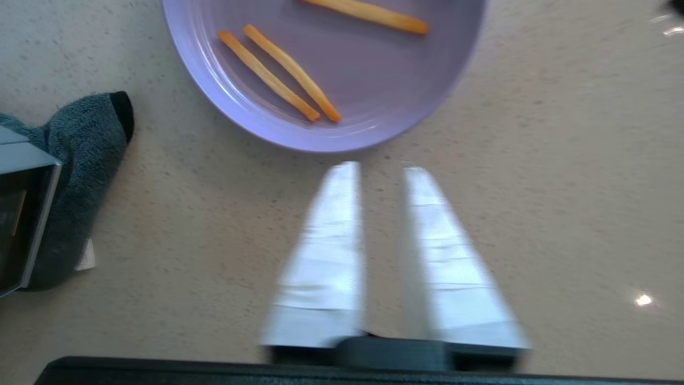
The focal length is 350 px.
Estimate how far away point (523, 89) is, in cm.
24.7
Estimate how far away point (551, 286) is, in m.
0.282
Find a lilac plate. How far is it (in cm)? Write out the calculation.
Pixel: (386, 71)
Edge pixels: (192, 76), (459, 76)
Size in pixels = 459 - 192 = 267 px
Physical size: about 17.0 cm
Distance from the camera = focal length * physical size / size in pixels = 350 * 17.0 / 267 = 22.3 cm
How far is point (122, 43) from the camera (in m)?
0.237
